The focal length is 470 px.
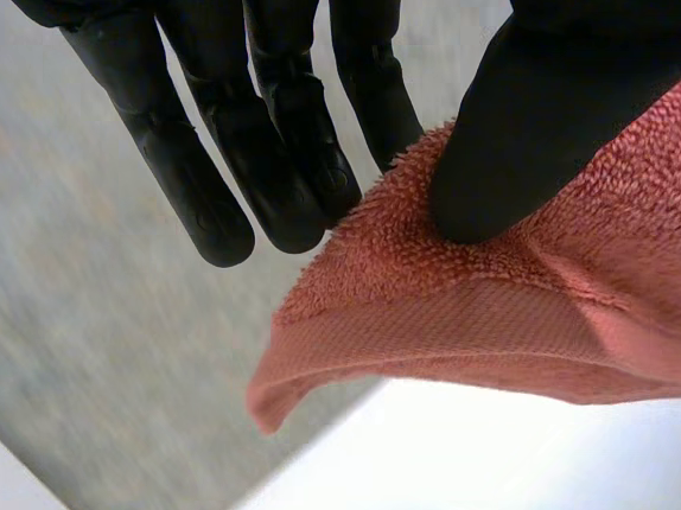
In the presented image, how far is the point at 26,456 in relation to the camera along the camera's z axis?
0.590 m

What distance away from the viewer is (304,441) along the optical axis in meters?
0.688

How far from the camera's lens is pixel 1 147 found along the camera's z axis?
0.569 meters

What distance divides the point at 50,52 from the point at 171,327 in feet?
1.235

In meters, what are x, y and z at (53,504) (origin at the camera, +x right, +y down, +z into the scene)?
(-0.355, 0.310, 0.576)

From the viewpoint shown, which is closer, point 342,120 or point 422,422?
point 422,422

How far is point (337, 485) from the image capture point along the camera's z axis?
556 mm

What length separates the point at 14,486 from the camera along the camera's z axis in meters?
0.546

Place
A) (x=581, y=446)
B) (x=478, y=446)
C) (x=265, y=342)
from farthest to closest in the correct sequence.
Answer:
(x=265, y=342)
(x=478, y=446)
(x=581, y=446)

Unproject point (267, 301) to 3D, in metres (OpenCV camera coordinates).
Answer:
(-0.103, 0.067, 0.664)

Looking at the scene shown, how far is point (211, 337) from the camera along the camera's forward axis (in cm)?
64.5

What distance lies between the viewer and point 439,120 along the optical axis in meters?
0.724

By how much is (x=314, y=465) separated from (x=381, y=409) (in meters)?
0.116

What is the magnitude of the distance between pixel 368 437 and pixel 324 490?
0.085m

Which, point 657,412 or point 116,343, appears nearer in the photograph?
point 657,412

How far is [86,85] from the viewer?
1.934 feet

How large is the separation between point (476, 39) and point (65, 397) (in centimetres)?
78.8

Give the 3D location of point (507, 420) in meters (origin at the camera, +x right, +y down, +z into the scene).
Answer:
(0.172, 0.171, 0.474)

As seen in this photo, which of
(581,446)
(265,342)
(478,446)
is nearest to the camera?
(581,446)

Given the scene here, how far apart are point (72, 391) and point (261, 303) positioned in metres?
0.266

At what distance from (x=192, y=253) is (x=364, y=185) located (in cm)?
26.5

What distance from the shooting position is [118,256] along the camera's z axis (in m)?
0.609
